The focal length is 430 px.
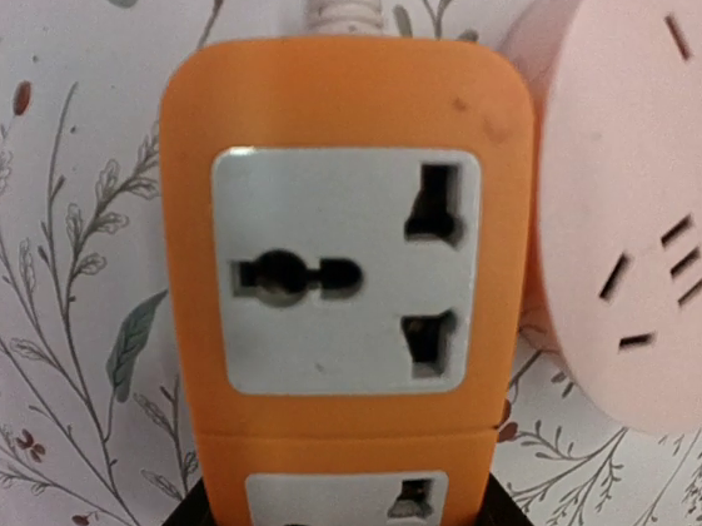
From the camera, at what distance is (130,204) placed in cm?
8.1

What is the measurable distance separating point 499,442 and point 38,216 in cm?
12.6

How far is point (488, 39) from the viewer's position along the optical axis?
74 millimetres

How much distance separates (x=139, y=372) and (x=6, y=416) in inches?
2.35

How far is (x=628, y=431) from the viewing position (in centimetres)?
10.1

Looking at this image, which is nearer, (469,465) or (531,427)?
(469,465)

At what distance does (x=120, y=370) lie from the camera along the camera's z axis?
91mm

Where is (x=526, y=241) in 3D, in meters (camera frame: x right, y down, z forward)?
(0.023, -0.003, 0.053)

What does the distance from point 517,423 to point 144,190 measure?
10.3 centimetres

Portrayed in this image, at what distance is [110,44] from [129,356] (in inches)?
2.78

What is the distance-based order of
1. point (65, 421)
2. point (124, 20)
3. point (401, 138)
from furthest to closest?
point (65, 421) > point (124, 20) > point (401, 138)

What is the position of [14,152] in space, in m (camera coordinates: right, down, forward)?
(-0.080, -0.026, 0.077)

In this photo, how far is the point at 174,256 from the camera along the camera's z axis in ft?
0.172

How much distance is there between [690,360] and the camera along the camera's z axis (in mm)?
61

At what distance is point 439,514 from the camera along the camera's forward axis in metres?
0.066

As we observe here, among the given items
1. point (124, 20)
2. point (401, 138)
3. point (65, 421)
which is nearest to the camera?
point (401, 138)

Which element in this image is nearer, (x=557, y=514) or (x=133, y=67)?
(x=133, y=67)

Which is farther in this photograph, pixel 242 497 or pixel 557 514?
pixel 557 514

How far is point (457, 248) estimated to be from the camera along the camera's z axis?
0.053 meters

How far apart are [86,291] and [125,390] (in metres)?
0.027

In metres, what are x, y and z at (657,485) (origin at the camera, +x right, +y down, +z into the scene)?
(0.107, 0.078, 0.109)

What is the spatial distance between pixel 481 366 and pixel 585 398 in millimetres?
61

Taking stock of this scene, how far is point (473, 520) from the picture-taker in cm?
6.7
